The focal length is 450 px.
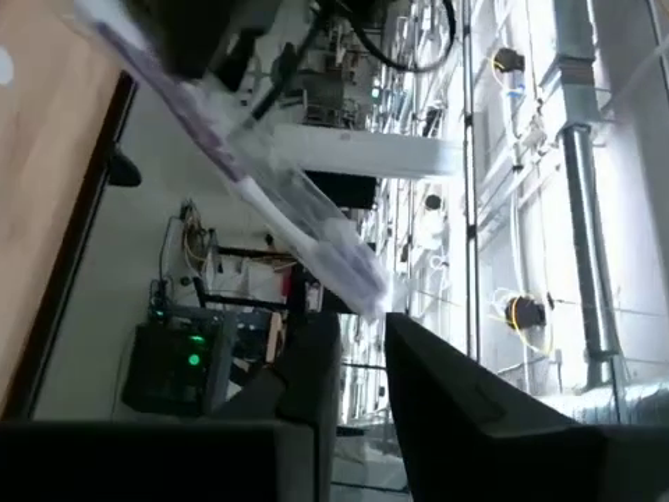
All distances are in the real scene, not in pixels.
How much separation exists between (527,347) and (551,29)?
2.836m

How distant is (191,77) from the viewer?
0.151 m

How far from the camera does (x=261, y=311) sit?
3.336 meters

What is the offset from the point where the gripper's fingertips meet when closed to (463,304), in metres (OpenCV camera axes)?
(1.406, 0.571, 4.916)

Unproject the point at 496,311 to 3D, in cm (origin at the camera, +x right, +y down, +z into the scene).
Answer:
(166.3, 62.3, 470.1)

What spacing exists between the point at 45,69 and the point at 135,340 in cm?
271.2

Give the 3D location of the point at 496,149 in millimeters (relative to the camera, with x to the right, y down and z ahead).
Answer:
(1811, -1129, 5121)

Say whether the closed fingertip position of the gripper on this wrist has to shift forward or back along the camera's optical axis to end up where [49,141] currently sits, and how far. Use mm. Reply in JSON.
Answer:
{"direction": "forward", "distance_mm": 352}

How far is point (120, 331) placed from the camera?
8.655 ft

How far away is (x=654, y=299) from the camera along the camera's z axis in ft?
9.789

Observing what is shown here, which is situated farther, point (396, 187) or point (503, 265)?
point (396, 187)

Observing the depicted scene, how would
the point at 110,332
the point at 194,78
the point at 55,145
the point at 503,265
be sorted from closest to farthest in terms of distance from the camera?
1. the point at 194,78
2. the point at 55,145
3. the point at 110,332
4. the point at 503,265

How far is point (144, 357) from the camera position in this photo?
2822mm

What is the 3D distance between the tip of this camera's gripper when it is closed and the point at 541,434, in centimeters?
6.5

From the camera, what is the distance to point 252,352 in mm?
3206

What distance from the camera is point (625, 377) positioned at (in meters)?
2.728

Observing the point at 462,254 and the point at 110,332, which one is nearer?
the point at 110,332

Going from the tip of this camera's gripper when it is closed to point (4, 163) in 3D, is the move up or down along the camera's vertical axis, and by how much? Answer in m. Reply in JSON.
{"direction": "up", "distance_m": 0.099}

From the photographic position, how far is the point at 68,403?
2153 mm

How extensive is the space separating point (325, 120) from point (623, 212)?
3285 mm

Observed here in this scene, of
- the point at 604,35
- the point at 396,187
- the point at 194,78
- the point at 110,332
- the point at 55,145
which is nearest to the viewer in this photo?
the point at 194,78

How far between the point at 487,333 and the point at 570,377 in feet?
4.106

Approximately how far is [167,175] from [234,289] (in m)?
1.562

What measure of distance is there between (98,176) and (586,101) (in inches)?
161.57

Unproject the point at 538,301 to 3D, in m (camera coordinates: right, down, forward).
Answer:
(1.842, 0.460, 4.144)

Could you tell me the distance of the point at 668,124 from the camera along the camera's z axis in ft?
10.359
